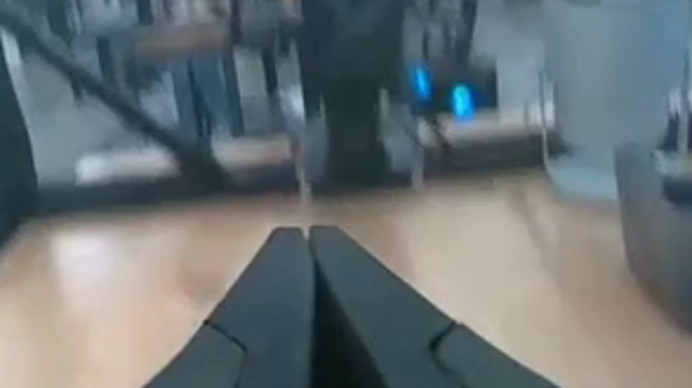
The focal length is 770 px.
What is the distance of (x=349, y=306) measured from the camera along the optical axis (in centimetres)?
8.5

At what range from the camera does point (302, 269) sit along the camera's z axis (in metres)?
0.096

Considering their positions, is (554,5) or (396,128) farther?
(396,128)

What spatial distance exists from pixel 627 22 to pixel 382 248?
25.9 cm

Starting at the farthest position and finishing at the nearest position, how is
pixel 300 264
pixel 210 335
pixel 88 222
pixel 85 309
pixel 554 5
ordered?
1. pixel 88 222
2. pixel 554 5
3. pixel 85 309
4. pixel 300 264
5. pixel 210 335

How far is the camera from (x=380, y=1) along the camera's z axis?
607 mm

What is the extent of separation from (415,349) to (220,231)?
2.075ft

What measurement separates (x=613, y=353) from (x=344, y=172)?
1.154 feet

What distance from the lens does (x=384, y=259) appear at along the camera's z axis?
0.617m

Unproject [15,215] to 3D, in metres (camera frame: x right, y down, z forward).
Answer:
(-0.348, 0.023, 0.764)

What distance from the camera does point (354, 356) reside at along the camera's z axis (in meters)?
0.078

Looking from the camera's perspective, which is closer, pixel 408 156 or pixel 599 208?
pixel 599 208

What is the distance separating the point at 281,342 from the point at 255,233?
2.030 ft

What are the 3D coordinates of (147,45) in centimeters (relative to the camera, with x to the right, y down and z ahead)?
(-55.1, -41.1, 204.5)

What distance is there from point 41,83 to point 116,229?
170 mm

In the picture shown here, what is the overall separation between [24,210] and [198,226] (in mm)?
209

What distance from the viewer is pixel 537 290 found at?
1.819ft

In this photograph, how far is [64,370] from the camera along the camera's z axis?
1.619 feet

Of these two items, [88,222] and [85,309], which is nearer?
[85,309]

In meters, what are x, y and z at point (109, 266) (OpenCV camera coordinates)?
(-0.205, 0.063, 0.642)

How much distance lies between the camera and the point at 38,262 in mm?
665

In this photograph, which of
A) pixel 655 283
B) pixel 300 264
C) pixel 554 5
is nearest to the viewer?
pixel 300 264

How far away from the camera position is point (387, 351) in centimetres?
7.5
